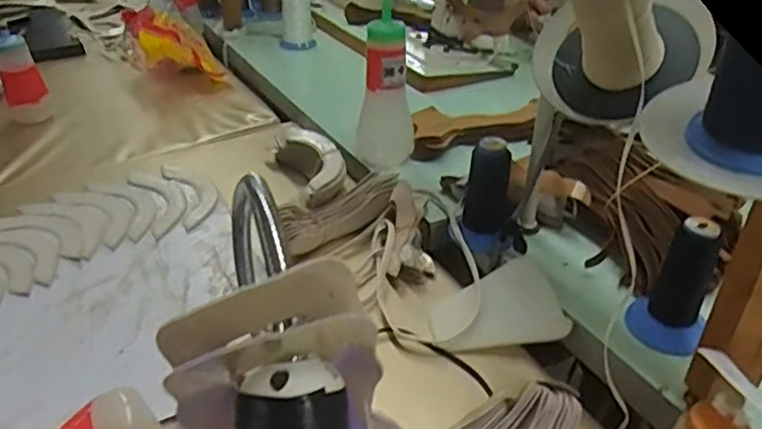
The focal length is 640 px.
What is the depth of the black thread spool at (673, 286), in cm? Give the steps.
Edges: (706, 218), (653, 350)
Physical span ~ 12.0 cm
Span in the image = sqrt((706 - 653)**2 + (350 - 218)**2) = 142 px
Depth = focal length * physical span / span in the image = 640 * 12.0 / 142 = 54.1 cm
